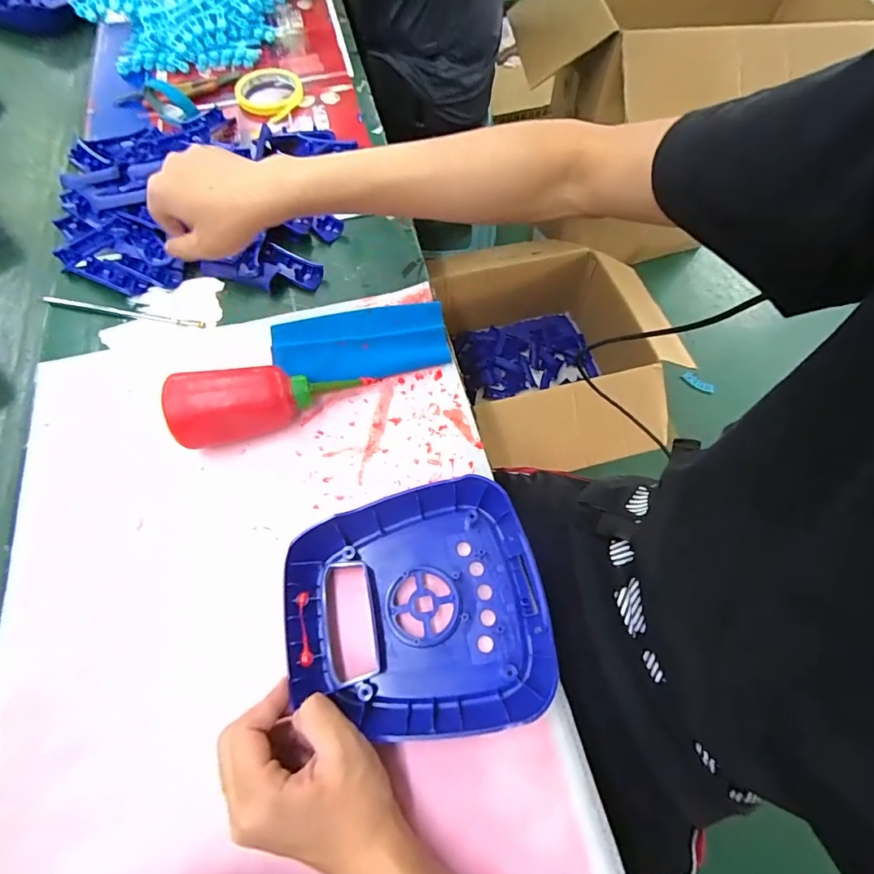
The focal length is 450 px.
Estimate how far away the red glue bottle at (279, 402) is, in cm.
39.8
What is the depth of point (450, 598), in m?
0.313
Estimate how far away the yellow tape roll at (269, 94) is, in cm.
64.5
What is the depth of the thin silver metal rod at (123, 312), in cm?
48.1
